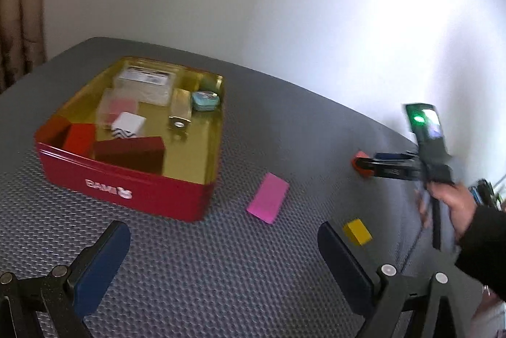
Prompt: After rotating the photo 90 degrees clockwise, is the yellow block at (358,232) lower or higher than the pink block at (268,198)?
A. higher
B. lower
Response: B

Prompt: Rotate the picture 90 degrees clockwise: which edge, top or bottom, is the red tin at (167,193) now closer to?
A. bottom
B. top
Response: B

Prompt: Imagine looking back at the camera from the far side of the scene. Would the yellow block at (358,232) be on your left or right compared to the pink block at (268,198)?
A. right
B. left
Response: B

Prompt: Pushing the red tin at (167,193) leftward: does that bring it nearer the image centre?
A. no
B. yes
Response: A

